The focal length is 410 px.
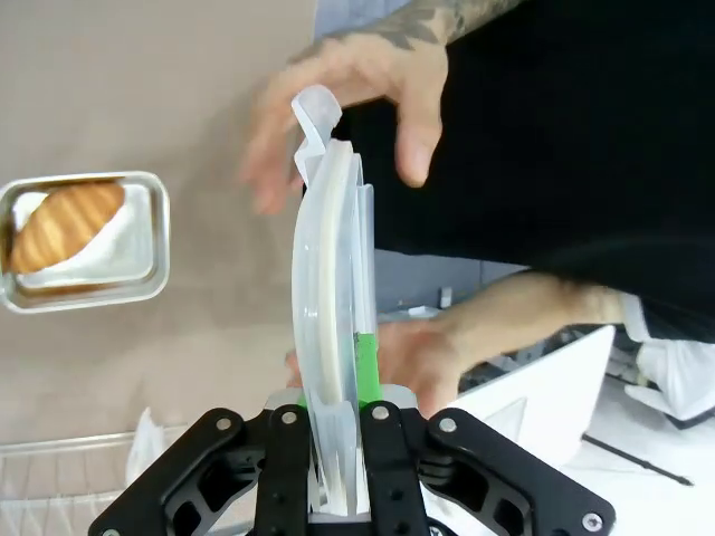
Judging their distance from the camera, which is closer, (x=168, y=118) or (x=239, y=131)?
(x=168, y=118)

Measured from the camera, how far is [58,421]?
14.33 inches

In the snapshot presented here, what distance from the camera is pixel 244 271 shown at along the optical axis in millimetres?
463

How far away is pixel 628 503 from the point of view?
1.32 m

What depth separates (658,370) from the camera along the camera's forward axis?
179.8 centimetres

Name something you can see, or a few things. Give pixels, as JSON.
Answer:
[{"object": "lid", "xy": [331, 303]}]

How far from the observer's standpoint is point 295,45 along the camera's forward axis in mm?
437

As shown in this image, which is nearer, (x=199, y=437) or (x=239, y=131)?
(x=199, y=437)

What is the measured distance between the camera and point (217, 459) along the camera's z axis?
0.305ft

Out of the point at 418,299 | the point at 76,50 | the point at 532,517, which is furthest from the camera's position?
the point at 418,299

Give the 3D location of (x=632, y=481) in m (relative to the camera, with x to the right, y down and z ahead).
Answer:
(1.266, 0.966, 1.424)

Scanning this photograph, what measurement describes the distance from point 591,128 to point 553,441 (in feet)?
4.34

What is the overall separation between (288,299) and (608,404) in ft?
7.53

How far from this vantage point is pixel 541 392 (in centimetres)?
111.7

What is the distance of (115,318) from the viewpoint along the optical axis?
39.1 cm

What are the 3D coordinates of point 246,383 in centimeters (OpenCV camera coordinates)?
(-14.9, 13.8, 49.3)

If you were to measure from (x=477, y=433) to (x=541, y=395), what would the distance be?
1.19 meters

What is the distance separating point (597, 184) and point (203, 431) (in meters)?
0.36
